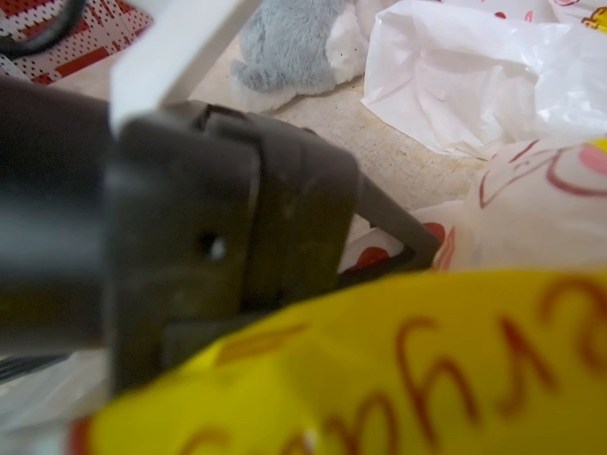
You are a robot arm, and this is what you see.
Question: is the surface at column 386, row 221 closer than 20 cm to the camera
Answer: Yes

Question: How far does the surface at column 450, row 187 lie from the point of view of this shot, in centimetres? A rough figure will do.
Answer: 18

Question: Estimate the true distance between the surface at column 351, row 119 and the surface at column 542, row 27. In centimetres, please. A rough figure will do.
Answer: 14

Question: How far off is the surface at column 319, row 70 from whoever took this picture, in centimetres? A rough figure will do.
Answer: 23

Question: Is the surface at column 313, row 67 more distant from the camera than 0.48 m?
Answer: No

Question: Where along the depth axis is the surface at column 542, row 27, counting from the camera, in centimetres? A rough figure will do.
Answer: 11

